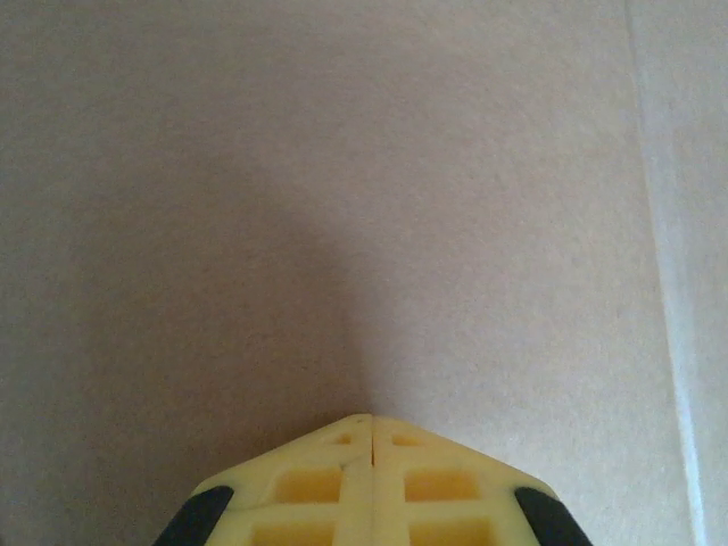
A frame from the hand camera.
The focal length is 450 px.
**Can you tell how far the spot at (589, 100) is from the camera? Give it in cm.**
11.4 cm

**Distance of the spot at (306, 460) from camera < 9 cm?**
Yes

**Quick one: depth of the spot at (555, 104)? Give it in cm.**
11.0 cm

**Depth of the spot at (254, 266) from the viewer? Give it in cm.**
8.9 cm

